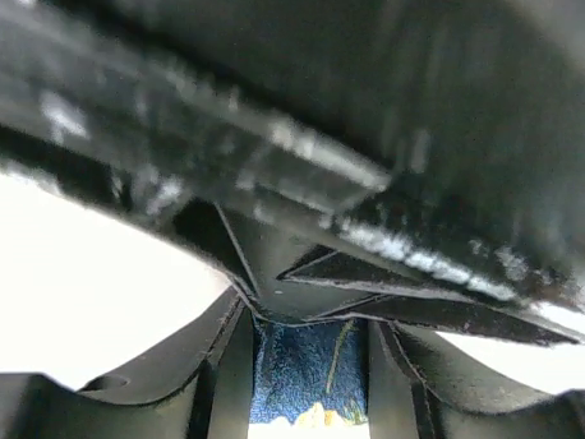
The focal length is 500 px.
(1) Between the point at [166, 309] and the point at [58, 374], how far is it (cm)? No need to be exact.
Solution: 5
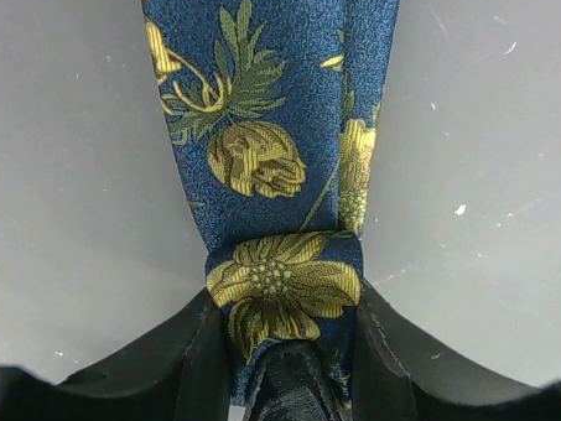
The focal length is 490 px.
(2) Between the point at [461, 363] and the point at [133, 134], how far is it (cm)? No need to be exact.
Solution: 9
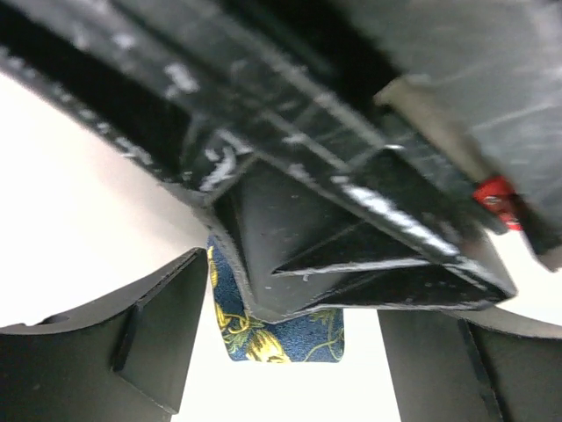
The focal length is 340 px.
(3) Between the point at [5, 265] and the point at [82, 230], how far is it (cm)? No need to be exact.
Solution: 4
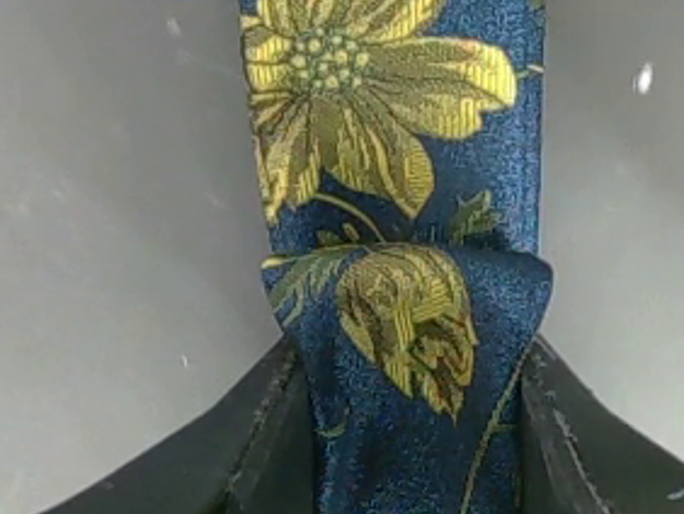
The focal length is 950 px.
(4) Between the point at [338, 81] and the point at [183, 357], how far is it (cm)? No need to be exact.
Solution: 6
